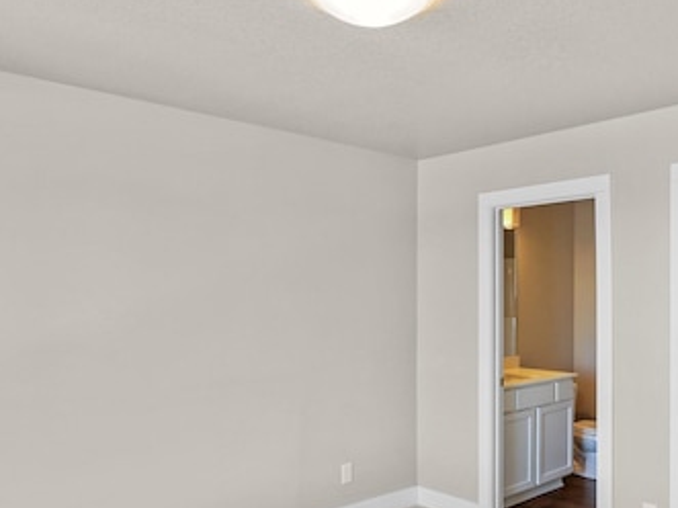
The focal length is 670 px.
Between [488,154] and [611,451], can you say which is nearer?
[611,451]

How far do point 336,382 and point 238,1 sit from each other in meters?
2.45

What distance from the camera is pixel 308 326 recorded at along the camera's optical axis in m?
3.99

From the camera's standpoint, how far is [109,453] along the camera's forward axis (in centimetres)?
323

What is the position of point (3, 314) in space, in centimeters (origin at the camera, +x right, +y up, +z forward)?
(-139, -26, 297)

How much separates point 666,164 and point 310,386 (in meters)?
2.29

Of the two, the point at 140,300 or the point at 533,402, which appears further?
the point at 533,402

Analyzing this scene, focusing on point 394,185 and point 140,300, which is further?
point 394,185

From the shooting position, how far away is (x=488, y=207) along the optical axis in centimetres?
412

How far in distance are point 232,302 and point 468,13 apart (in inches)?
79.6

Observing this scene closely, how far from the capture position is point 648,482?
3.20m

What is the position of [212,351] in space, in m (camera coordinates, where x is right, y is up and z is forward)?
(-0.65, -0.52, 3.58)

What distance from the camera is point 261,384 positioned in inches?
148

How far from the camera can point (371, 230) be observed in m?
4.33

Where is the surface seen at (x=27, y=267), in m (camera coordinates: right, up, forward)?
(-1.32, -0.07, 3.05)

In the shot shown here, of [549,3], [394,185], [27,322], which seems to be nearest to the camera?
[549,3]

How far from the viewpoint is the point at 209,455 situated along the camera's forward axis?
354 centimetres

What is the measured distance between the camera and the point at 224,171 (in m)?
3.69

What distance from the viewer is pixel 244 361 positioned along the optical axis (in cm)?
371

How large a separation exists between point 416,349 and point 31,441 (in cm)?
240

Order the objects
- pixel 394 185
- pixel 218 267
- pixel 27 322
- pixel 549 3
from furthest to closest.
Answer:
1. pixel 394 185
2. pixel 218 267
3. pixel 27 322
4. pixel 549 3

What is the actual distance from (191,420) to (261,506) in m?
0.67

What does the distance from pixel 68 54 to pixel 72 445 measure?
167cm
